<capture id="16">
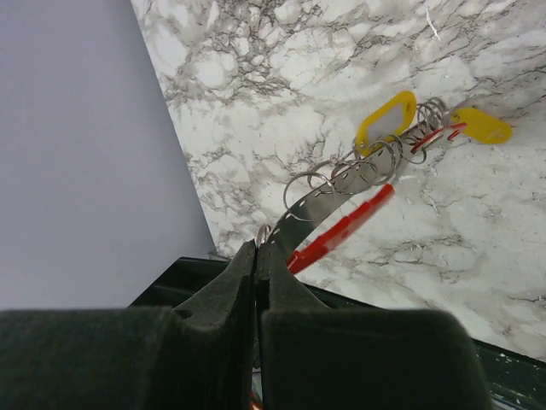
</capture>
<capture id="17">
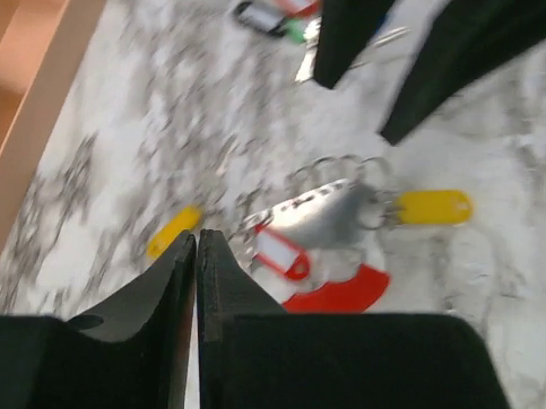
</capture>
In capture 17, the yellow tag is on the right.
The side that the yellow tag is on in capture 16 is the right.
